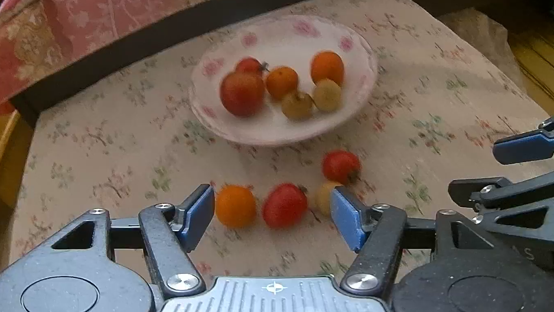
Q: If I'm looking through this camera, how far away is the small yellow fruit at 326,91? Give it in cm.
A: 25.7
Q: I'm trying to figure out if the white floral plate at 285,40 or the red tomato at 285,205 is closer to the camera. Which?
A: red tomato
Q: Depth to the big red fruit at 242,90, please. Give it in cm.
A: 26.9
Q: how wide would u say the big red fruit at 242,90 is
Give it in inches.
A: 1.6
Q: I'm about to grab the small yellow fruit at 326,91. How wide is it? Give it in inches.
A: 1.0
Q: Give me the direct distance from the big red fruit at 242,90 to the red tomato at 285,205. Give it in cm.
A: 11.2
